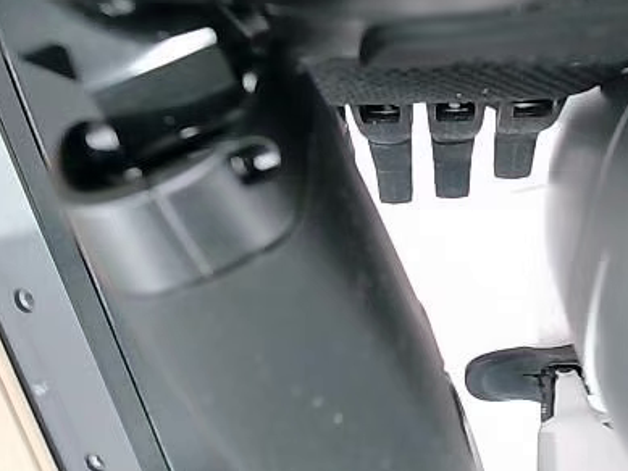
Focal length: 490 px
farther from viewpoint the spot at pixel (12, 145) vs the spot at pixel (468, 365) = the spot at pixel (468, 365)
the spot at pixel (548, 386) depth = 21 inches
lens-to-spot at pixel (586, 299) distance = 4 inches
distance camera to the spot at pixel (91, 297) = 11 inches
